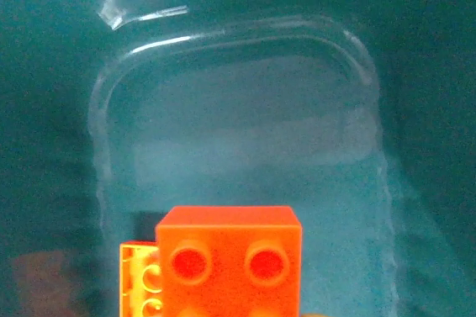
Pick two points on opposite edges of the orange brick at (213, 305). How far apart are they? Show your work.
Real span: about 3.1 cm
Opposite edges: (164, 305), (298, 305)
Apparent span = 298 - 164 = 134 px
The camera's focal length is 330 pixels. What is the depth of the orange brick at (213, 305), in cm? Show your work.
Distance = focal length * real span / apparent span = 330 * 3.1 / 134 = 7.6 cm
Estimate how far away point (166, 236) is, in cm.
7.4
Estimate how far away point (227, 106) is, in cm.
15.7
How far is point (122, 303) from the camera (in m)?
0.153
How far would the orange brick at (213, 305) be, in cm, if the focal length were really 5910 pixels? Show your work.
Distance = focal length * real span / apparent span = 5910 * 3.1 / 134 = 136.7 cm
